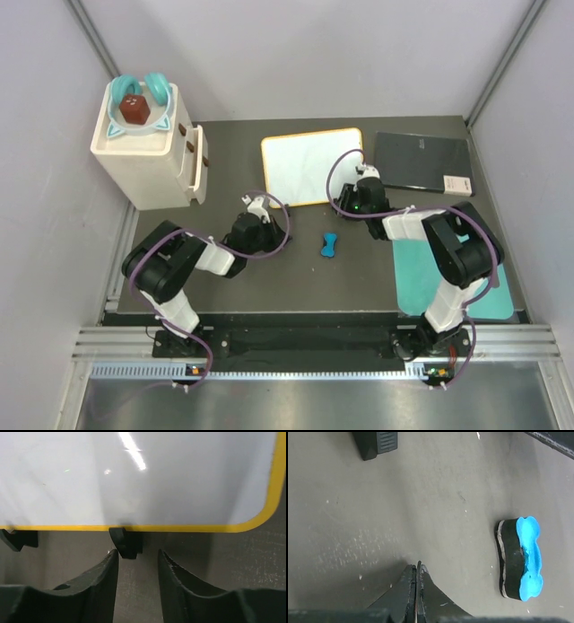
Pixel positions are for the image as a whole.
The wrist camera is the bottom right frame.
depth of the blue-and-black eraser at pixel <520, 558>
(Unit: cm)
20.1
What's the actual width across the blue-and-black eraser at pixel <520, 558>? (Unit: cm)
3.6
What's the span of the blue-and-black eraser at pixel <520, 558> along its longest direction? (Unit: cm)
7.2
